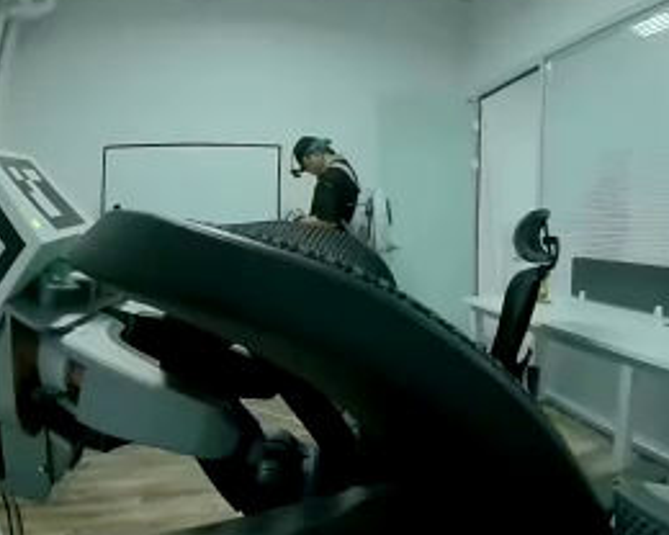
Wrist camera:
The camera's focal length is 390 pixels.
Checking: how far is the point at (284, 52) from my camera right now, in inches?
The depth is 125.0 inches.
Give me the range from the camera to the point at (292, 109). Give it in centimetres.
The camera is 321.2 centimetres from the point at (292, 109).
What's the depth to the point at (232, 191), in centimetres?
The depth is 283.9 centimetres.
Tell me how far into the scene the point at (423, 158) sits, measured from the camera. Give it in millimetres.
About 3277 millimetres from the camera.
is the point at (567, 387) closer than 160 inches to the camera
yes
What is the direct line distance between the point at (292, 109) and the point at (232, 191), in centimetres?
Somewhere around 88.7 centimetres.
